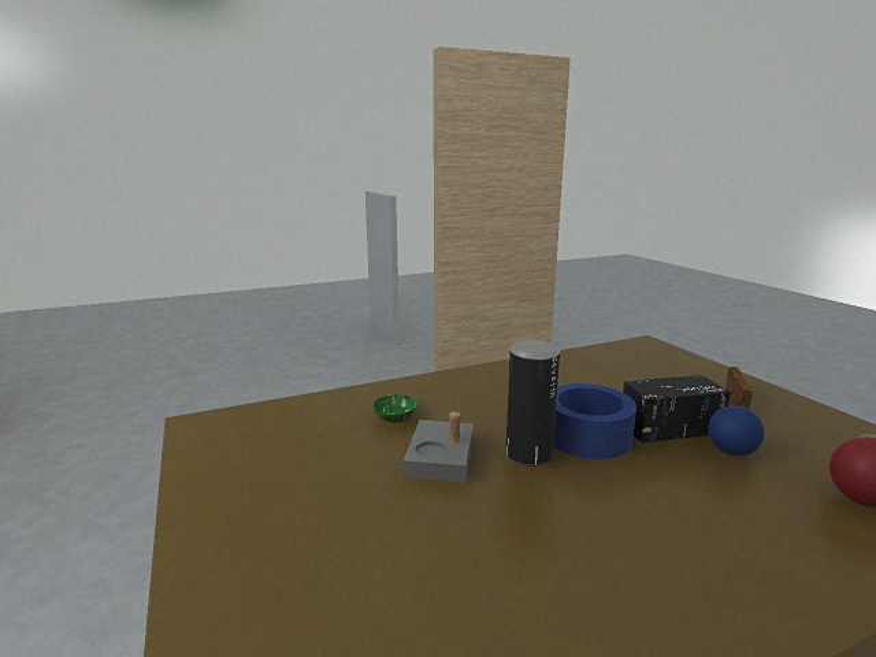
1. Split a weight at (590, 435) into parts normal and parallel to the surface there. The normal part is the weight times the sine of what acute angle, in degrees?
About 0°.
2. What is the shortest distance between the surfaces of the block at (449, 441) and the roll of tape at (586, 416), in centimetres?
About 9 centimetres.
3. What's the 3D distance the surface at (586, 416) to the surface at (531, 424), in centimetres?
About 7 centimetres.
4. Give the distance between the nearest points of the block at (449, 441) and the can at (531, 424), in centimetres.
About 4 centimetres.
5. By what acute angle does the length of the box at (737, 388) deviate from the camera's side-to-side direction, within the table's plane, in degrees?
About 74°.
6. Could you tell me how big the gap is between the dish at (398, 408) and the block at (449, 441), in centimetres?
About 3 centimetres.
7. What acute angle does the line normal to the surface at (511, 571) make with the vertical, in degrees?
About 0°.
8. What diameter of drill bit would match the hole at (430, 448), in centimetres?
About 3 centimetres.
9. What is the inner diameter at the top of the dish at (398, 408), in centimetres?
About 6 centimetres.
